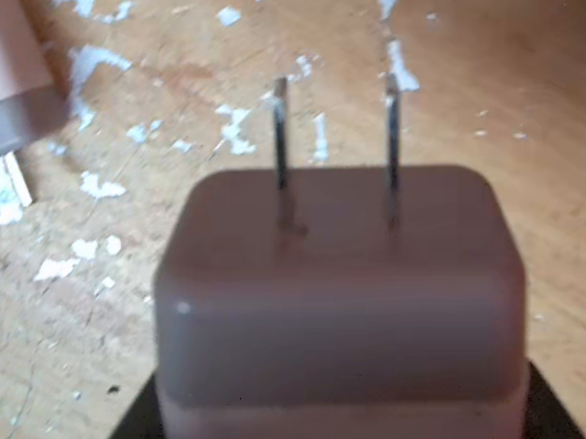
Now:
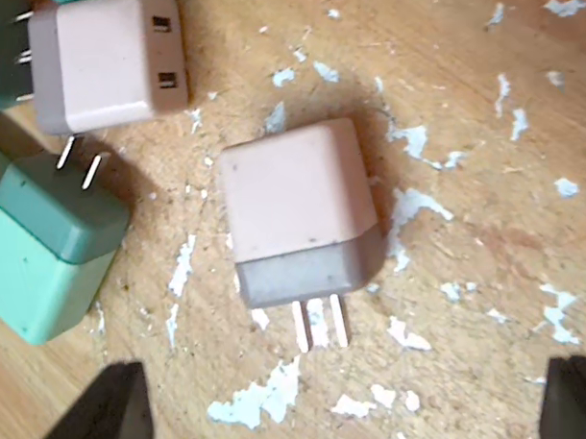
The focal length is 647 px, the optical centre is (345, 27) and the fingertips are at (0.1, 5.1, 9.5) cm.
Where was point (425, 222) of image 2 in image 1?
[104, 75]
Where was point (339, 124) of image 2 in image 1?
out of view
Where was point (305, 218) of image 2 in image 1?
out of view
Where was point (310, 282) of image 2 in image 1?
out of view
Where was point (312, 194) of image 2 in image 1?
out of view
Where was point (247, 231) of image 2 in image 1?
out of view
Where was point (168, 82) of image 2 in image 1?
out of view
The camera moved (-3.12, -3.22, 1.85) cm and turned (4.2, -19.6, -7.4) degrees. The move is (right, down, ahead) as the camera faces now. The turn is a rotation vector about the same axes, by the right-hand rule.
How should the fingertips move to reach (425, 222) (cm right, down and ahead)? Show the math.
In image 1: (104, 75)
Lens distortion: small, but non-square pixels can throw off triangulation
Depth by eye: about 20.3 cm
Right of the camera: about 2.5 cm
Down from the camera: about 5.7 cm
Offset = (right, down, depth) - fingertips = (2.5, 5.7, 20.3) - (0.1, 5.1, 9.5) = (2.4, 0.6, 10.8) cm
Would the fingertips close on that exact spot? no
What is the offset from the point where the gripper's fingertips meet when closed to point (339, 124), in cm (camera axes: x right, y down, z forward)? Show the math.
In image 1: out of view, so can't triangulate
Depth by eye: about 19.6 cm
Right of the camera: about -0.2 cm
Down from the camera: about 2.7 cm
Offset = (right, down, depth) - fingertips = (-0.2, 2.7, 19.6) - (0.1, 5.1, 9.5) = (-0.3, -2.4, 10.1) cm
Would the fingertips close on that exact spot? no
